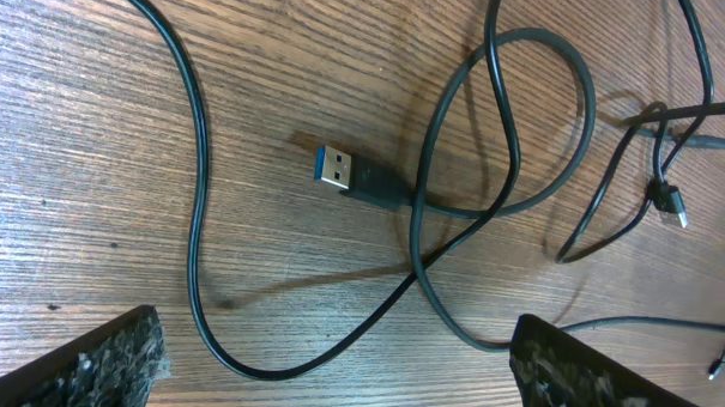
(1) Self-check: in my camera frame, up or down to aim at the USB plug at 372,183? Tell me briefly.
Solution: Needs to go up.
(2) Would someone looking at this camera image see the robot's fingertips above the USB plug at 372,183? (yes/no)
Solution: No.
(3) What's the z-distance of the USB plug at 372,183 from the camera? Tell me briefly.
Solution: Depth: 14.8 centimetres.
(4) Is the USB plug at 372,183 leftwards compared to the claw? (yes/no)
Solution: No
